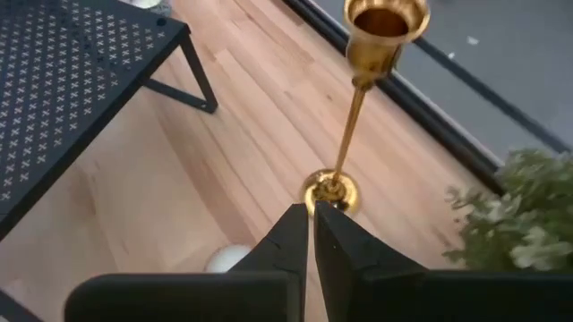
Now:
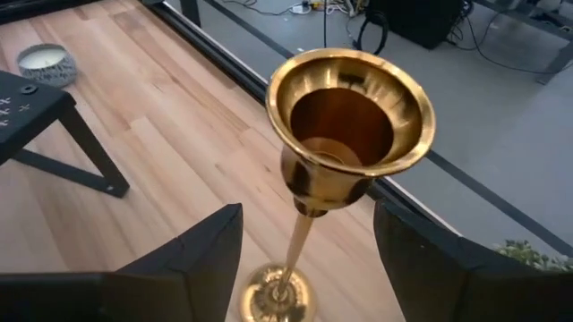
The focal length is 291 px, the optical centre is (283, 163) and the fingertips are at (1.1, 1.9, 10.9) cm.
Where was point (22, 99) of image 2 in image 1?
[158, 29]
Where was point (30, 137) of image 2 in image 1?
[165, 57]
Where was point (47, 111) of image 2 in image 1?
[174, 37]
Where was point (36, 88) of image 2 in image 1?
[165, 20]
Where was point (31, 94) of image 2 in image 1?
[163, 25]
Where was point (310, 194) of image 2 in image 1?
[360, 64]
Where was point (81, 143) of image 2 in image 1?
[192, 67]
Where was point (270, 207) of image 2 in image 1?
[328, 127]
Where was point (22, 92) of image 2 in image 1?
[157, 23]
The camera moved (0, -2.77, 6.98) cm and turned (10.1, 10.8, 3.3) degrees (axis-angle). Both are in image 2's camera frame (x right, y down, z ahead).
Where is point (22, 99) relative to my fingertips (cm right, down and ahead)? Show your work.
Match in image 1: (158, 29)
Lens distortion: small
Without the rotation = (158, 29) rotated by (-10.1, -10.8, -3.3) degrees = (91, 86)
Disparity in x = 91 - 22 = 69 px
Pixels from centre = 91 - 283 = -192 px
Depth = (focal length * move right - pixels from centre * move ahead) / disparity = (291 * 0 - (-192) * 6.98) / 69 = (0 - (-1340.16)) / 69 = 1340.16 / 69 = 19.4 cm
Right of the camera: about -17.6 cm
Down from the camera: about -4.3 cm
Offset = (right, down, depth) - fingertips = (-17.6, -4.3, 19.4) - (1.1, 1.9, 10.9) = (-18.7, -6.2, 8.5) cm
Between the fingers? no
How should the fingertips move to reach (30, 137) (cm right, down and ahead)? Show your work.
Match in image 1: (165, 57)
Lens distortion: small
Without the rotation = (165, 57) rotated by (-10.1, -10.8, -3.3) degrees = (98, 113)
Disparity in x = 98 - 30 = 68 px
Pixels from centre = 98 - 283 = -185 px
Depth = (focal length * move right - pixels from centre * move ahead) / disparity = (291 * 0 - (-185) * 6.98) / 68 = (0 - (-1291.3)) / 68 = 1291.3 / 68 = 19.0 cm
Right of the camera: about -16.7 cm
Down from the camera: about -1.7 cm
Offset = (right, down, depth) - fingertips = (-16.7, -1.7, 19.0) - (1.1, 1.9, 10.9) = (-17.8, -3.6, 8.1) cm
Between the fingers? no
